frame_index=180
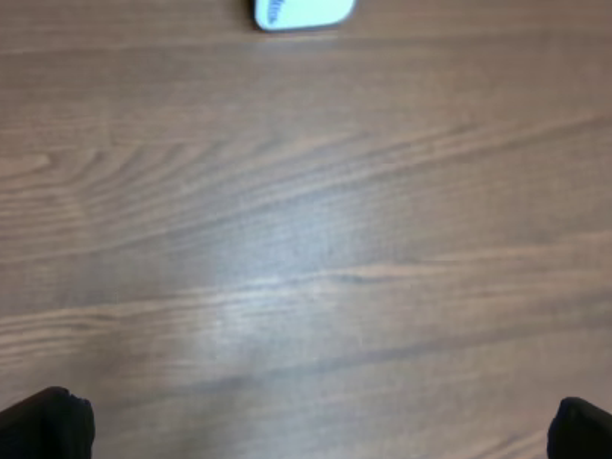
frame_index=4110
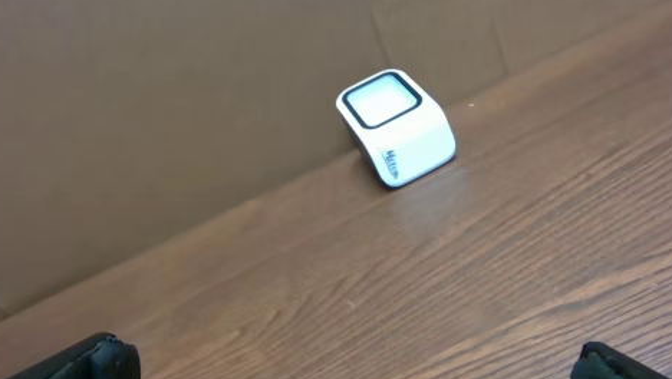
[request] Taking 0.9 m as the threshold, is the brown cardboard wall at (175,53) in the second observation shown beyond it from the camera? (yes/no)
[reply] no
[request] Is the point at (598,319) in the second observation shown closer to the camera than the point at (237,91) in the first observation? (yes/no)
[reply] yes
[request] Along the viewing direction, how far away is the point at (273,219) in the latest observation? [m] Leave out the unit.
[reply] 0.559
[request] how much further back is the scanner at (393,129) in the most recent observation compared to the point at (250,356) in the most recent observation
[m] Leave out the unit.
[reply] 0.107
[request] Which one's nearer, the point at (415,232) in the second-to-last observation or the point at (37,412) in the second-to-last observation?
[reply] point at (37,412) in the second-to-last observation
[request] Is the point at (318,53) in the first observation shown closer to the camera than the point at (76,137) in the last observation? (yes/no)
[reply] yes
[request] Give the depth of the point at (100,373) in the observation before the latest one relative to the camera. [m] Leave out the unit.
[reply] 0.366
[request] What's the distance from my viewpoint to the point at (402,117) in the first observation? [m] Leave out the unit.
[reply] 0.457
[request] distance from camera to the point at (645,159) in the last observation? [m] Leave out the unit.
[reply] 0.370
